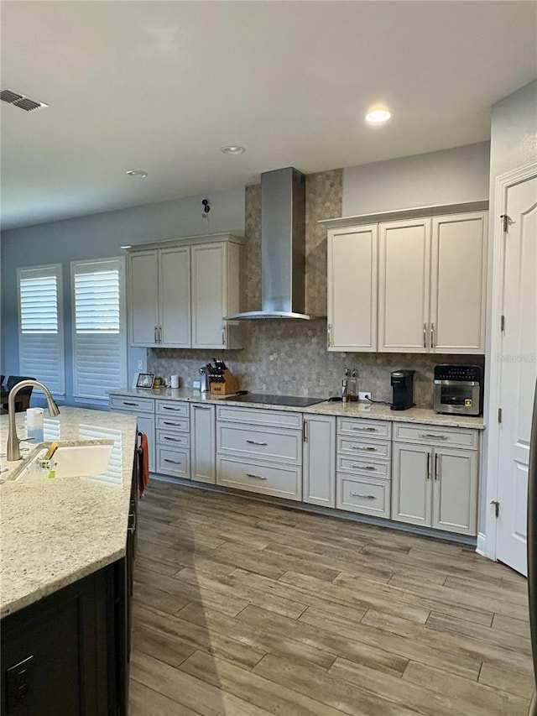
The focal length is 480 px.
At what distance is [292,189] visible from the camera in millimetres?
4355

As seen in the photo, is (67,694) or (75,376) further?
(75,376)

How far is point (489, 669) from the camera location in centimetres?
217

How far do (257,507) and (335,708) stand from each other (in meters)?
2.28

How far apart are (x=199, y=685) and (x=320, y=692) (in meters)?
0.52

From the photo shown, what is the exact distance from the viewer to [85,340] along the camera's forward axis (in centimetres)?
633

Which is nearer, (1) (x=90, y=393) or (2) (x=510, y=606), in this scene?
(2) (x=510, y=606)

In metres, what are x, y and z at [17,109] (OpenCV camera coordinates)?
(-1.65, -1.63, 3.19)

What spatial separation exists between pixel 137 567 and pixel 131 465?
46.4 inches

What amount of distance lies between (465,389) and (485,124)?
1.88 metres

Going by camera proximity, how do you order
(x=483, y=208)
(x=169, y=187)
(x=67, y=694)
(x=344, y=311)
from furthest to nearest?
(x=169, y=187) → (x=344, y=311) → (x=483, y=208) → (x=67, y=694)

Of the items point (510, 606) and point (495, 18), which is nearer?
point (495, 18)

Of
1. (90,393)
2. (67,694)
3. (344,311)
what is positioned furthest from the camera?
(90,393)

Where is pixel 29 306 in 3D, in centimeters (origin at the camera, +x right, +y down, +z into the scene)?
(-344, -74, 698)

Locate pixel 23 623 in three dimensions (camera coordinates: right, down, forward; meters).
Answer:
(-0.59, 0.64, 1.18)

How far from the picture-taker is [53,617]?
4.12 feet

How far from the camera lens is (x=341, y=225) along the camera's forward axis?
405cm

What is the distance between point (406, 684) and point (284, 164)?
382 centimetres

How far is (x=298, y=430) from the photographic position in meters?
4.02

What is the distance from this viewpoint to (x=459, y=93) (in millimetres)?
2971

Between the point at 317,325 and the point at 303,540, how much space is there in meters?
1.96

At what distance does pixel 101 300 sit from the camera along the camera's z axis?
241 inches

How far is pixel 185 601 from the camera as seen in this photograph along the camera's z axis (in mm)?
2715
